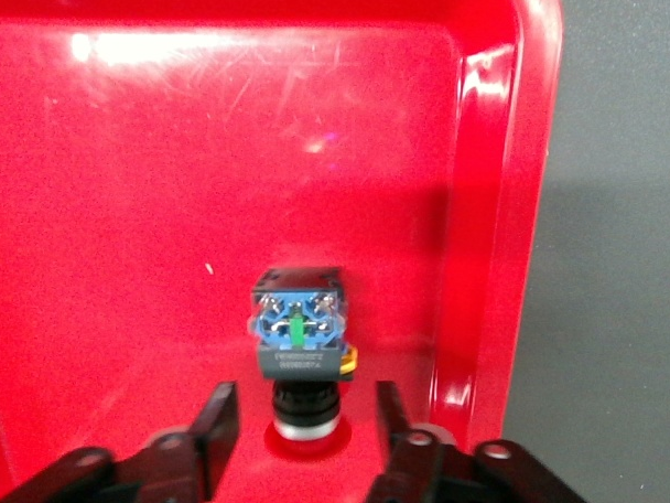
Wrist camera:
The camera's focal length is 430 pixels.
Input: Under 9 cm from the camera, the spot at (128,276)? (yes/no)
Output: no
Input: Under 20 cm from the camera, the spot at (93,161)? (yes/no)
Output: yes
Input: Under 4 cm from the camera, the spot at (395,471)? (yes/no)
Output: no
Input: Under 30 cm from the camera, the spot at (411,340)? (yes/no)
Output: yes
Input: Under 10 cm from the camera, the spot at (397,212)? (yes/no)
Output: no
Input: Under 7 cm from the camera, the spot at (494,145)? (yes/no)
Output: no
